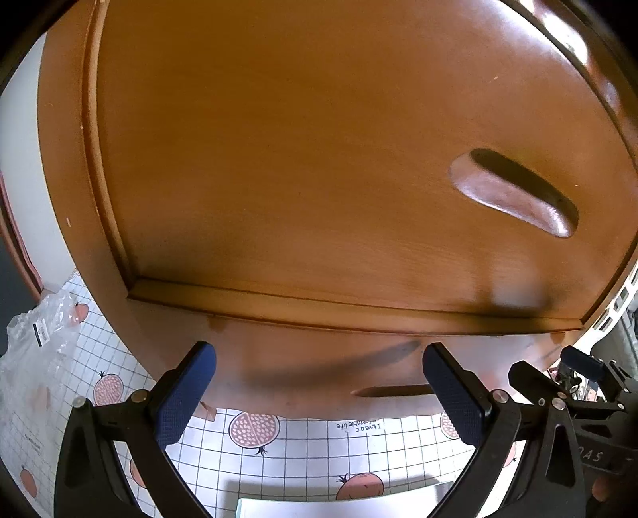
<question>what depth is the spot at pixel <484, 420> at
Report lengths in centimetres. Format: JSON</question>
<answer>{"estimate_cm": 5.7}</answer>
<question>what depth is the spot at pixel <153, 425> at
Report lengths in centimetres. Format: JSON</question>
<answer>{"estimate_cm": 5.6}</answer>
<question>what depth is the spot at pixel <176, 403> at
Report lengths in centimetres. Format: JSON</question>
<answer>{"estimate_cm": 7.1}</answer>
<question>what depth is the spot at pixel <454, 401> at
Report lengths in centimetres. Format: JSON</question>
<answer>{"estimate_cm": 7.7}</answer>
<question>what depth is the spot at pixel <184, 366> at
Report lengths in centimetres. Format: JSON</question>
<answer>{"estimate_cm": 8.5}</answer>
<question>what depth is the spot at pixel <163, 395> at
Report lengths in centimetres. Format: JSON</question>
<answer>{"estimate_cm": 6.7}</answer>
